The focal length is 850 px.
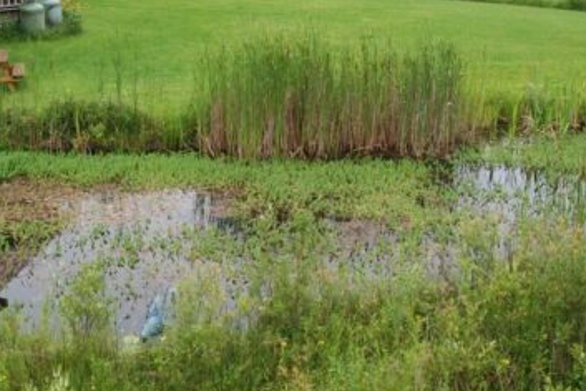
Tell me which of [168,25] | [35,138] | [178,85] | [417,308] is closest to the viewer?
[417,308]

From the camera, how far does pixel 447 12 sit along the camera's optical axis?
67.9 ft

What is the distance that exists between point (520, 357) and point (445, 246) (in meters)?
2.12

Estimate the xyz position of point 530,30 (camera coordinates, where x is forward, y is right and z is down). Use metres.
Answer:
(17.47, 4.78, -3.35)

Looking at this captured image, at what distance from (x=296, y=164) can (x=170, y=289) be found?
10.4 ft

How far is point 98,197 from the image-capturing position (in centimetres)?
803

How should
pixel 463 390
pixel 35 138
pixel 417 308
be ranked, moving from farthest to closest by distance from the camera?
pixel 35 138
pixel 417 308
pixel 463 390

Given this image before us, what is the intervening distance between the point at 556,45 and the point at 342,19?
16.4ft

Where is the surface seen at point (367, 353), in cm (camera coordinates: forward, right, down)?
(473, 39, 85)

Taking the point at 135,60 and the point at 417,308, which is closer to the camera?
the point at 417,308

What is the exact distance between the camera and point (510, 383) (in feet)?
14.3

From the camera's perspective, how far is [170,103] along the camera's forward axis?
1019cm

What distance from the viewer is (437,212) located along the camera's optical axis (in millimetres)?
7547

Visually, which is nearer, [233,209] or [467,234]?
[467,234]

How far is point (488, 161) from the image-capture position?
30.0 feet

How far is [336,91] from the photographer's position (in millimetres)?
8944

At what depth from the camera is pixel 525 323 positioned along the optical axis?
4.52m

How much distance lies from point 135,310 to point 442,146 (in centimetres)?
470

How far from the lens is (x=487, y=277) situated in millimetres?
5064

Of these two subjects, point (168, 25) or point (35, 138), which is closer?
point (35, 138)

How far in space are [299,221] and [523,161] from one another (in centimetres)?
377

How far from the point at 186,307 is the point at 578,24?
16.5 m

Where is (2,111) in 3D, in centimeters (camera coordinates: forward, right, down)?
(944, -331, -95)
